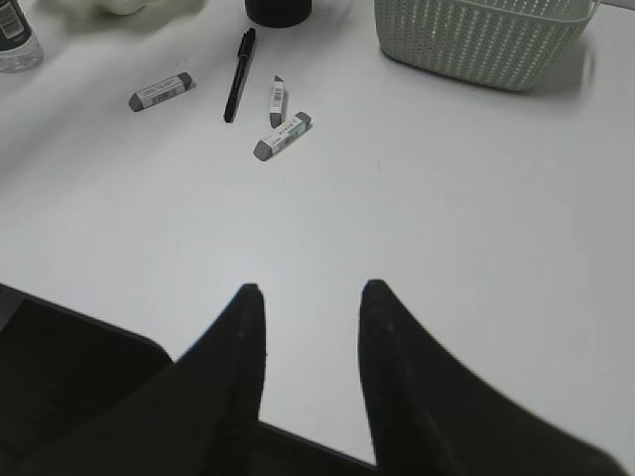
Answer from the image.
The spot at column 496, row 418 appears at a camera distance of 2.6 in.
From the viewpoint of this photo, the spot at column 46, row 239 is 15.0 in away.
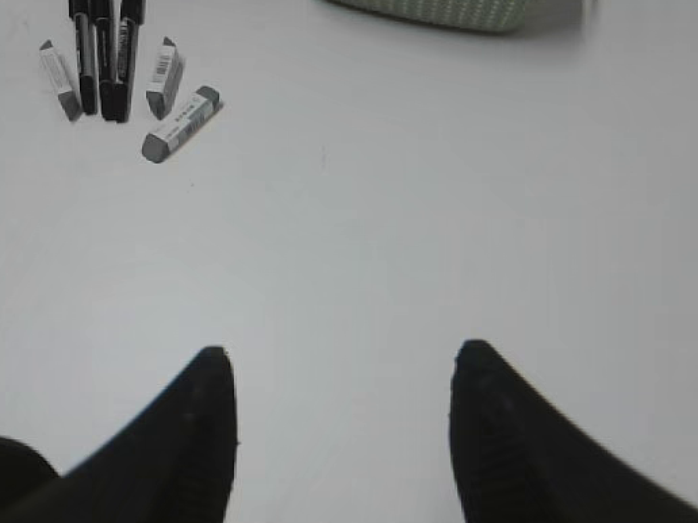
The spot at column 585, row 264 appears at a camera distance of 15.1 in.
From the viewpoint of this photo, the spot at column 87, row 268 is 14.6 in away.
